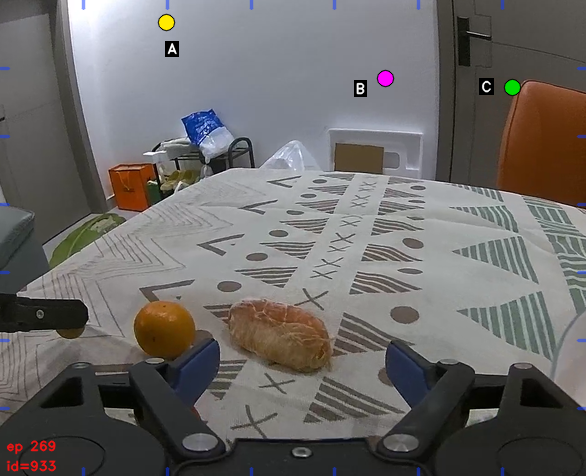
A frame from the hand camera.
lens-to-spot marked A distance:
170.1 centimeters
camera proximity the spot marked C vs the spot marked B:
The spot marked C
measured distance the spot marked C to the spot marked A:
191.9 centimeters
